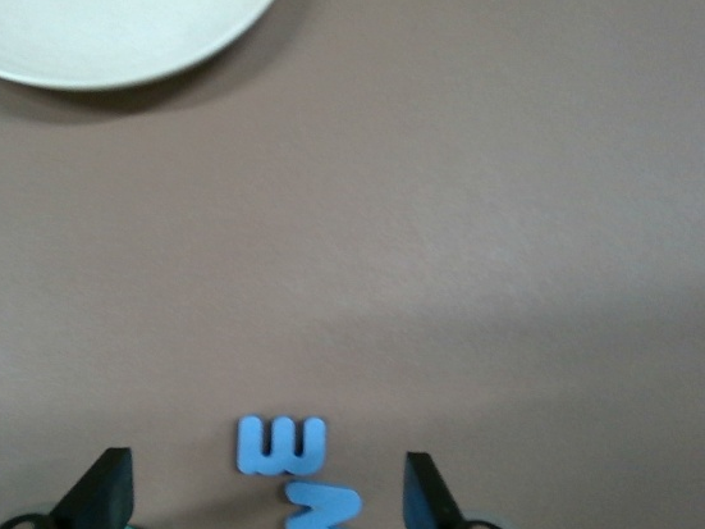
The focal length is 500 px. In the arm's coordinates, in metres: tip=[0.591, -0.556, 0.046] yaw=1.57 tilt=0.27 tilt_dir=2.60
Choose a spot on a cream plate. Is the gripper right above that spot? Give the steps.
Cream plate: at (44, 32)
Where the gripper would land: (260, 453)
Error right in the image ≈ -0.095 m
Error up in the image ≈ 0.184 m
Image right, in the arm's axes = (cos(yaw), sin(yaw)) = (cos(1.57), sin(1.57)) = (0.001, 1.000)
Image up, in the arm's axes = (-sin(yaw), cos(yaw)) = (-1.000, 0.001)
Move = error right × image right + error up × image up = -0.095 × (0.001, 1.000) + 0.184 × (-1.000, 0.001) = (-0.184, -0.095) m
New position = tip + move = (0.591, -0.556) + (-0.184, -0.095) = (0.407, -0.651) m
Distance to move = √((-0.184)² + (-0.095)²) = 0.207 m
Lined up (within 0.02 m)? 0.207 ≥ 0.02, so no
